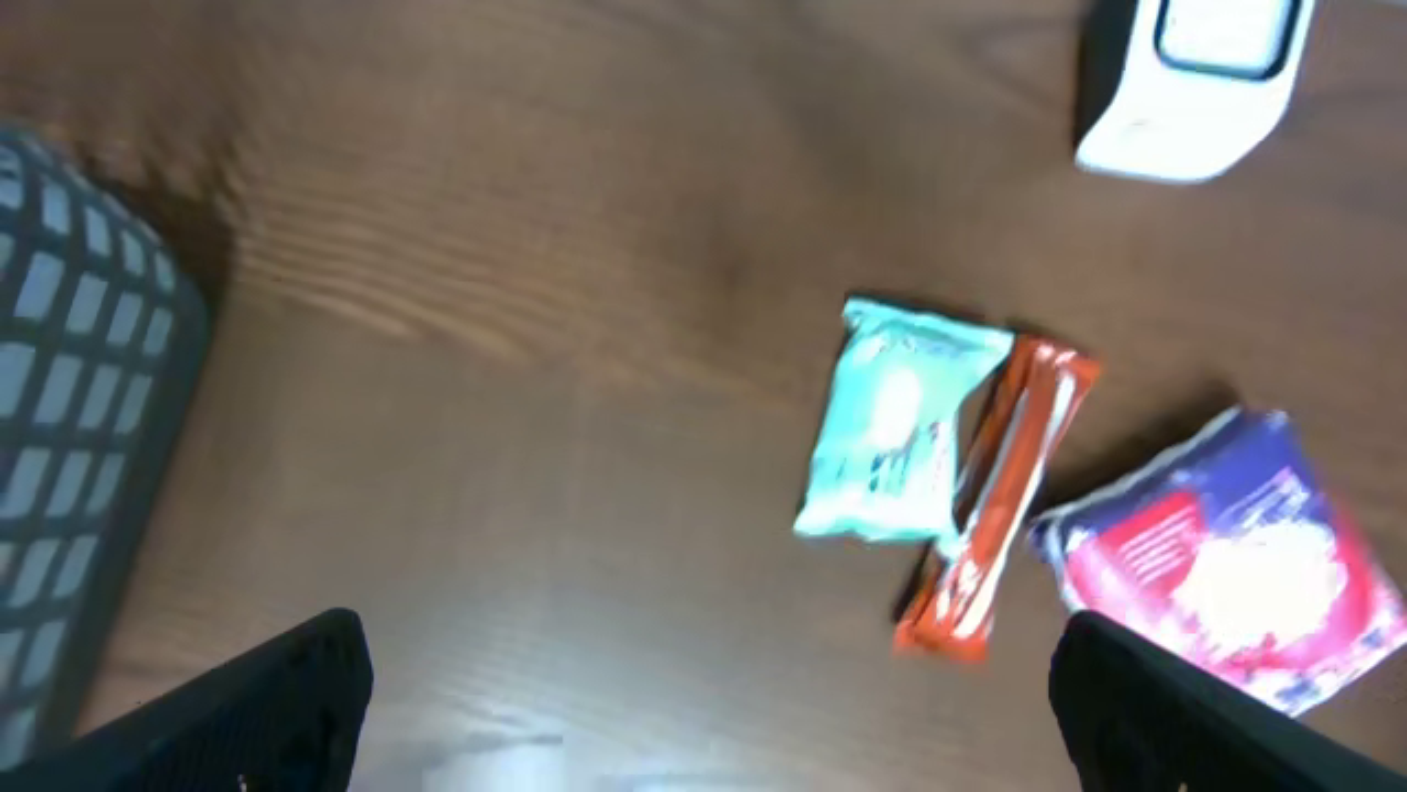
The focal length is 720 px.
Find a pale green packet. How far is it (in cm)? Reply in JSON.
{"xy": [920, 359], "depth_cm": 36.0}
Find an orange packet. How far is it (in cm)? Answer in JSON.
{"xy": [1047, 377], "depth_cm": 36.6}
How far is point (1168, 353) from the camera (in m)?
0.406
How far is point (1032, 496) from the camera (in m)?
0.356
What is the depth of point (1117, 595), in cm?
32.4
